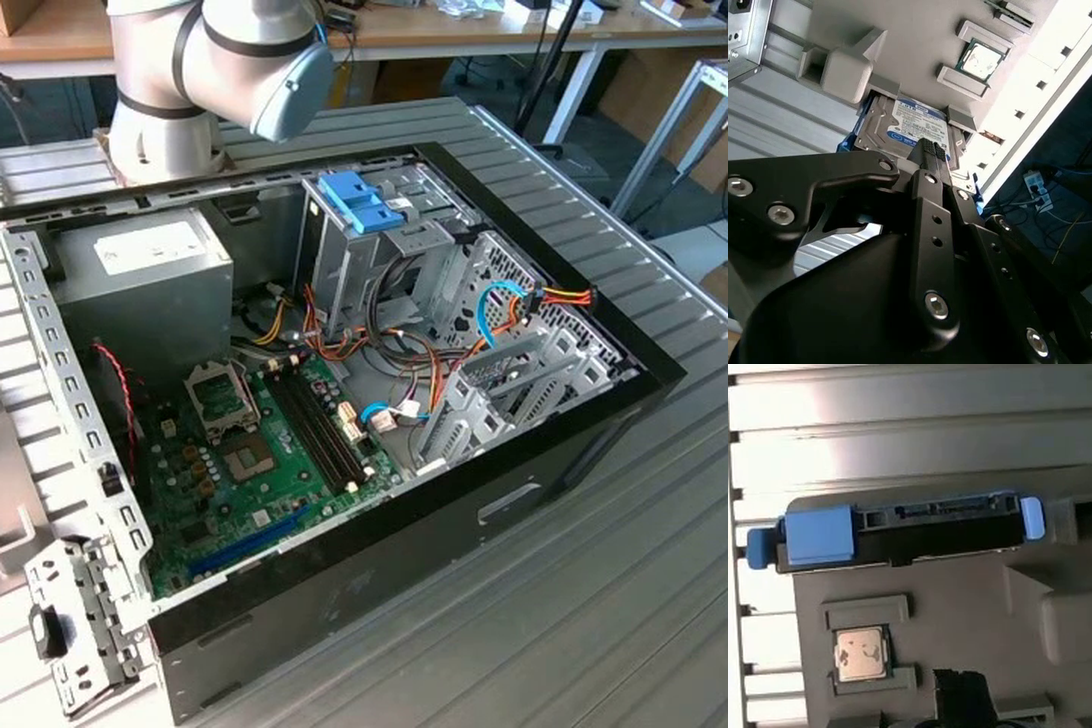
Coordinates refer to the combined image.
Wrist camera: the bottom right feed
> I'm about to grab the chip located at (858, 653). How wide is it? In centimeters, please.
The breadth of the chip located at (858, 653) is about 3 centimeters.
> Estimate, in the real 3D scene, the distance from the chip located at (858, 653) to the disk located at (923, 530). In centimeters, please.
The chip located at (858, 653) and the disk located at (923, 530) sit about 17 centimeters from each other.
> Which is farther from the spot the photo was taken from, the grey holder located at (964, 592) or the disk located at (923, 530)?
Of the grey holder located at (964, 592) and the disk located at (923, 530), the camera is farther from the grey holder.
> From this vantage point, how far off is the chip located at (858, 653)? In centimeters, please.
The chip located at (858, 653) has a depth from the camera of 35 centimeters.
